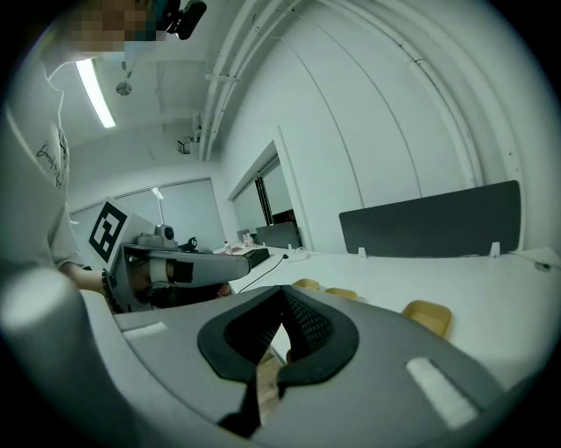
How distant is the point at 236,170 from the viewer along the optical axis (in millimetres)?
2055

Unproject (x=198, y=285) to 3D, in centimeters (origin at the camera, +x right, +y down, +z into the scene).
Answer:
(-8.3, 6.4, 11.0)

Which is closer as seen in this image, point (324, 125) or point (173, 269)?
point (173, 269)

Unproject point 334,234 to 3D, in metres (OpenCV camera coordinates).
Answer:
(0.360, 0.093, 0.866)

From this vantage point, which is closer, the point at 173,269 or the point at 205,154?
the point at 173,269

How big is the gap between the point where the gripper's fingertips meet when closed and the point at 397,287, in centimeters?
47.3

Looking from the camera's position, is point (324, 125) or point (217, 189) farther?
point (217, 189)

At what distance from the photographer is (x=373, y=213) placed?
20.47 inches

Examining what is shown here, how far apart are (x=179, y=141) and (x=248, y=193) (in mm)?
2020

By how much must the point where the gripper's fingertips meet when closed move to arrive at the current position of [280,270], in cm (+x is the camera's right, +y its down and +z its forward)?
(0.1, 25.1, 67.3)

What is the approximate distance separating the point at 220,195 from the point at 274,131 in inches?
87.20

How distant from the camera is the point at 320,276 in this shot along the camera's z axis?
23.04 inches

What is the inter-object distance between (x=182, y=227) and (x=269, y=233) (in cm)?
211.9

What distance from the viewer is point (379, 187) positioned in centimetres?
56.7

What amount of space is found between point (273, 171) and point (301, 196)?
0.728 m

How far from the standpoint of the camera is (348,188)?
70.8 centimetres

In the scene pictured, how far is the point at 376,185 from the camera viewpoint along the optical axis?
0.578 metres

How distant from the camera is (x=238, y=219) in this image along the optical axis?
2.898 m

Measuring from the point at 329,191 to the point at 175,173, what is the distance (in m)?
3.131

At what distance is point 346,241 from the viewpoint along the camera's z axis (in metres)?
0.677

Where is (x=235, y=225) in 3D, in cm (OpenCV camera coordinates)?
(-106.4, 8.8, 291.2)

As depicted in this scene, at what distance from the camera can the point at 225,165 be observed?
8.170 feet

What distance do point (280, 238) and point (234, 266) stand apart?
1123 millimetres

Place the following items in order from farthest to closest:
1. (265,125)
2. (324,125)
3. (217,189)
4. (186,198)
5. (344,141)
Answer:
(217,189) > (186,198) > (265,125) > (324,125) > (344,141)

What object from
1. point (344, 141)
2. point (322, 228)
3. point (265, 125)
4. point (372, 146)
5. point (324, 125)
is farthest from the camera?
point (265, 125)

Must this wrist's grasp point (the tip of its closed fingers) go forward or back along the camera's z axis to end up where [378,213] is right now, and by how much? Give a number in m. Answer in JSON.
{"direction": "forward", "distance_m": 0.395}

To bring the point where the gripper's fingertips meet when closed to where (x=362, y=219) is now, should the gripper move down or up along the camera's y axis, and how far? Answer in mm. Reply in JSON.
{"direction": "up", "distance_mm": 64}
